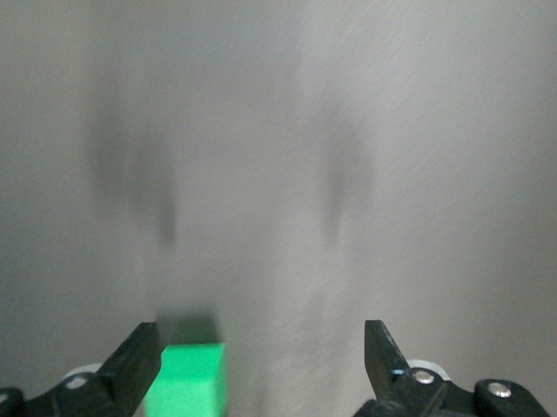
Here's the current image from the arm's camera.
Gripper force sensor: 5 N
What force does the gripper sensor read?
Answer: The gripper force sensor reads 5 N.
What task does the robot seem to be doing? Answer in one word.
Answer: Grasping
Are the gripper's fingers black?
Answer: Yes, the gripper's fingers are black.
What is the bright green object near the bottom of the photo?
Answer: It is a green block.
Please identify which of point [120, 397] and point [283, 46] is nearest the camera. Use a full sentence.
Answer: Depth-wise, of point [120, 397] and point [283, 46], the nearer is point [120, 397].
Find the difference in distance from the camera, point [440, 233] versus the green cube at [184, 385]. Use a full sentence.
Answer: From the viewpoint, point [440, 233] is farther than the green cube at [184, 385] by approximately 0.031m.
